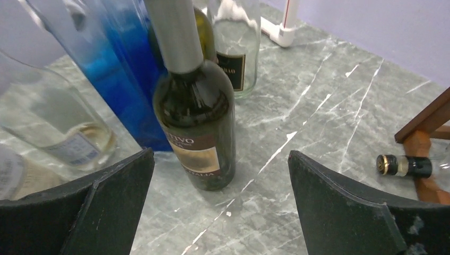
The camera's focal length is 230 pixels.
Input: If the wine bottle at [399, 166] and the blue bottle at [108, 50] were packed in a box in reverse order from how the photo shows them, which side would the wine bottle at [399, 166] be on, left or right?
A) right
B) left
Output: B
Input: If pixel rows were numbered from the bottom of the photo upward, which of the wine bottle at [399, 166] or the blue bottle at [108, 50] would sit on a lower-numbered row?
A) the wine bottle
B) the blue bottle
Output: A
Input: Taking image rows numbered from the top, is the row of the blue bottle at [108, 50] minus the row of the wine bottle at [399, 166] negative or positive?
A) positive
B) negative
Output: B
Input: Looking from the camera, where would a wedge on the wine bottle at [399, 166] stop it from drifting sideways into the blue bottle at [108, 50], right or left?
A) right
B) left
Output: B
